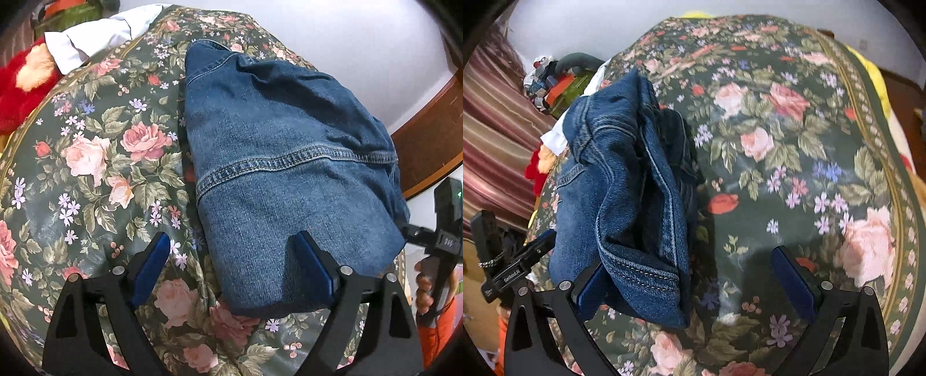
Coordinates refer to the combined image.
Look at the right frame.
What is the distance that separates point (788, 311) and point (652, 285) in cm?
9.5

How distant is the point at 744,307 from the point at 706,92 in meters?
0.230

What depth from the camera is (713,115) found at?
0.611 feet

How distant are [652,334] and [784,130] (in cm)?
22.4

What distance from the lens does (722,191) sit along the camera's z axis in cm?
15.7

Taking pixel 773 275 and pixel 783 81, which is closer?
pixel 773 275

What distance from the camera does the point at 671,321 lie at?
9.0cm

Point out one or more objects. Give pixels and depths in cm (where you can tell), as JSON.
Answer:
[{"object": "jeans", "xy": [627, 188]}, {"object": "bedspread", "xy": [795, 159], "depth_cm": 13.3}, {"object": "striped curtain", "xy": [494, 144]}, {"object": "yellow cloth", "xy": [873, 75]}]

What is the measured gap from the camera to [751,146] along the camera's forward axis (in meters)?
0.158

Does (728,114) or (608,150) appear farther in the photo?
(728,114)

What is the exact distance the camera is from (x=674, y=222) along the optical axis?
106mm

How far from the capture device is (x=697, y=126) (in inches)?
7.53

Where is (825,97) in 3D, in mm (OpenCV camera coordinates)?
(154, -118, 147)

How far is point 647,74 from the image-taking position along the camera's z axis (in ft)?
1.305

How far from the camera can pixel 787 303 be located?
96mm

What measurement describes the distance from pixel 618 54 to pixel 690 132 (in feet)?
2.256

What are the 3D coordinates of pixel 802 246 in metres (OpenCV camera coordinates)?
(0.078, 0.037, 0.110)

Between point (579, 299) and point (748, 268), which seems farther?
point (748, 268)
